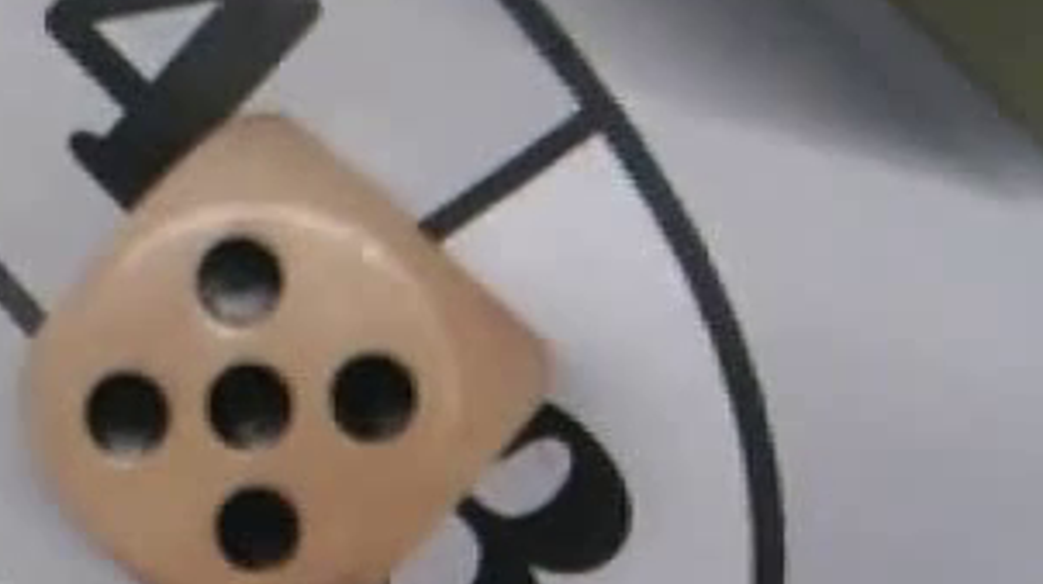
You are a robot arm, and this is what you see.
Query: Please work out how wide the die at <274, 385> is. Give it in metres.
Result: 0.028 m
